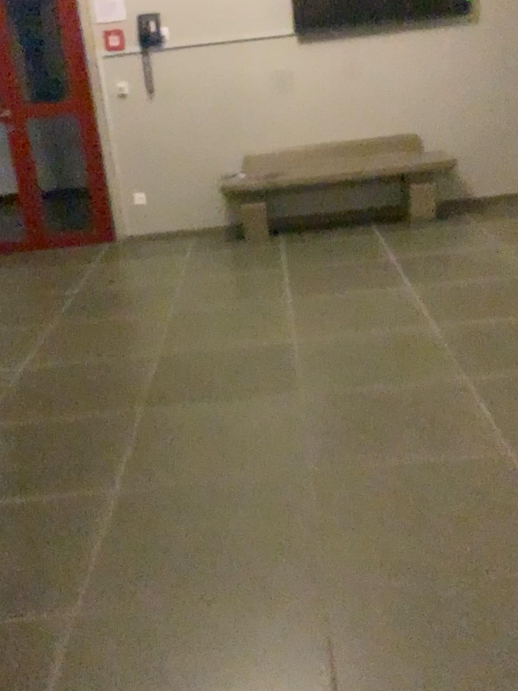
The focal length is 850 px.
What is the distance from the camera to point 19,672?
6.95 ft

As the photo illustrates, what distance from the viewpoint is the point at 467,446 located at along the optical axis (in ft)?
9.84

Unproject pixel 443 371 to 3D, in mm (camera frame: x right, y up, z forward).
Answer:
(788, -109, 3652)

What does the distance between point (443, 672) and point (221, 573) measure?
2.35ft

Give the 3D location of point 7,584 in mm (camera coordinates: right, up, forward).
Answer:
(-735, -700, 2475)

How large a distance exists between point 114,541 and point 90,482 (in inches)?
17.1

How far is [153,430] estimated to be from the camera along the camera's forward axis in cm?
339

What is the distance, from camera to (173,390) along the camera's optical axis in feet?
12.3

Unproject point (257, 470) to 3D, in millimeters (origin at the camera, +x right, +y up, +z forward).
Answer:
(-7, -440, 3003)

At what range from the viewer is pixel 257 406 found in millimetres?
3509

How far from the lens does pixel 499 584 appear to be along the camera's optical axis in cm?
225

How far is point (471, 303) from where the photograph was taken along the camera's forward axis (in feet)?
14.6

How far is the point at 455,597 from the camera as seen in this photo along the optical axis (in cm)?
222

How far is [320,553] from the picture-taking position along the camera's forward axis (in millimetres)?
2480
